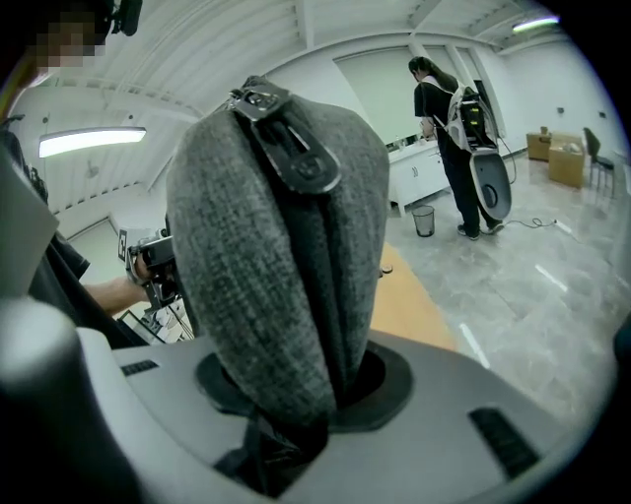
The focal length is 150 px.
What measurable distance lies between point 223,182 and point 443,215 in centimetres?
200.1

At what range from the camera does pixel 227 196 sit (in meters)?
0.10

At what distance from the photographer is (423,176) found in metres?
1.45

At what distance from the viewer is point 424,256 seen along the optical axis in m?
1.09

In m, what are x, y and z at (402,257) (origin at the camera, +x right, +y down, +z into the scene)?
(0.830, 0.050, 1.228)

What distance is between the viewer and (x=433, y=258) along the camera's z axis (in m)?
1.02

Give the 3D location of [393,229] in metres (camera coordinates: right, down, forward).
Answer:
(0.978, -0.262, 1.621)

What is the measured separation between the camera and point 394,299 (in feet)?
1.74

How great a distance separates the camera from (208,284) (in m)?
0.10

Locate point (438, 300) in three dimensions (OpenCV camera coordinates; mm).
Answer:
(808, 311, 755)

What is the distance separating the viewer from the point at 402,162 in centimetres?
139.9

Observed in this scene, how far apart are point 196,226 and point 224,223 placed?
26 mm

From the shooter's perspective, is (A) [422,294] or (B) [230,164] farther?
(A) [422,294]

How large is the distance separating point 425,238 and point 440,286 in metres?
0.60

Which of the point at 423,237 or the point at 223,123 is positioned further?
the point at 423,237

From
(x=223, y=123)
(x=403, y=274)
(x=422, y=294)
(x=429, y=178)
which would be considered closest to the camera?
(x=223, y=123)

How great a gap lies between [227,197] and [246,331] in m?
0.10

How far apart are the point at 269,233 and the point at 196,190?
0.08 metres

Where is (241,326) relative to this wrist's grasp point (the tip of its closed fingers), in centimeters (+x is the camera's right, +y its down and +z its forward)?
(-4.6, 0.3, -0.6)

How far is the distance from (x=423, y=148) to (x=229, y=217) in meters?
2.15

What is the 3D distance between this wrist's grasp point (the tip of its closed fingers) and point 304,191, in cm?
9.3

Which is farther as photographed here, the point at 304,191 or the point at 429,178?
the point at 429,178

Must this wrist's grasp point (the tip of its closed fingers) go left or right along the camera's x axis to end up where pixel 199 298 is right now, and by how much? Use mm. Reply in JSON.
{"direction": "left", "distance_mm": 80}

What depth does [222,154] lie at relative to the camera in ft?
0.33

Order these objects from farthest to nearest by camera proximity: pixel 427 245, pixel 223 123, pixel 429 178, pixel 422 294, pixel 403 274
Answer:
pixel 429 178 > pixel 427 245 > pixel 403 274 > pixel 422 294 > pixel 223 123

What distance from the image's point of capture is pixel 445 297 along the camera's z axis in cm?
73.7

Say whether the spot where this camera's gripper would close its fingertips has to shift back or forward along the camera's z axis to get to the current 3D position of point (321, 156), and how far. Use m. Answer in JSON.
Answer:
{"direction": "back", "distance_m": 0.021}
